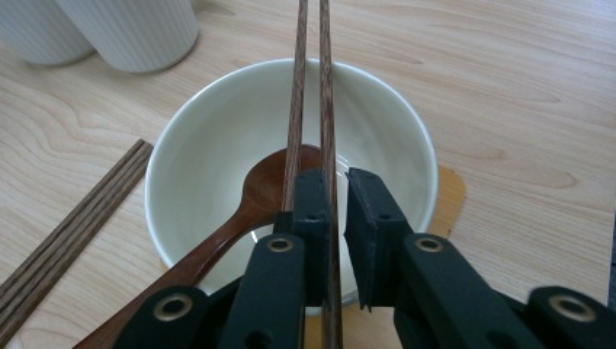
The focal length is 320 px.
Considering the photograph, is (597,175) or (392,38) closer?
(597,175)

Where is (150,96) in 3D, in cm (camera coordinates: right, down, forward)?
(-12.5, -6.2, 25.1)

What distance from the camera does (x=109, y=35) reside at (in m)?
0.227

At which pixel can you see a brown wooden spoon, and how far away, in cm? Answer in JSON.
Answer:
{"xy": [262, 191], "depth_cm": 15.5}

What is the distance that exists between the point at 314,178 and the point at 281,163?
8.0 centimetres

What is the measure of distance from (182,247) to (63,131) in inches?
7.32

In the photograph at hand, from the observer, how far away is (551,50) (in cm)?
24.3

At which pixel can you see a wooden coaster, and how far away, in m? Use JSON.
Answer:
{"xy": [449, 192], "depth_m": 0.190}

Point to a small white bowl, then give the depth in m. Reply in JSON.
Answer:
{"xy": [180, 146], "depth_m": 0.149}

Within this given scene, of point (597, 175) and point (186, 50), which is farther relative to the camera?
point (186, 50)

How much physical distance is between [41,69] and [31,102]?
0.039 meters

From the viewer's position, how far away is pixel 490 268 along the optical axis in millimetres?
170

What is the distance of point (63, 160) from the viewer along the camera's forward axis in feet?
0.744

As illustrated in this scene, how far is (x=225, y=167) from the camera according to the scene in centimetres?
17.6

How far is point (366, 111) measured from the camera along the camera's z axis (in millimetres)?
160

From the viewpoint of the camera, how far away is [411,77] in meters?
0.240

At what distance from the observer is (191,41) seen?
26.5 cm

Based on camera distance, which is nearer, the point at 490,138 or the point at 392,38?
the point at 490,138

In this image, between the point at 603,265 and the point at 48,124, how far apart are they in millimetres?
378

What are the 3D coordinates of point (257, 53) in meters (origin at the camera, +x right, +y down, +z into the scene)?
(-0.041, -0.102, 0.265)
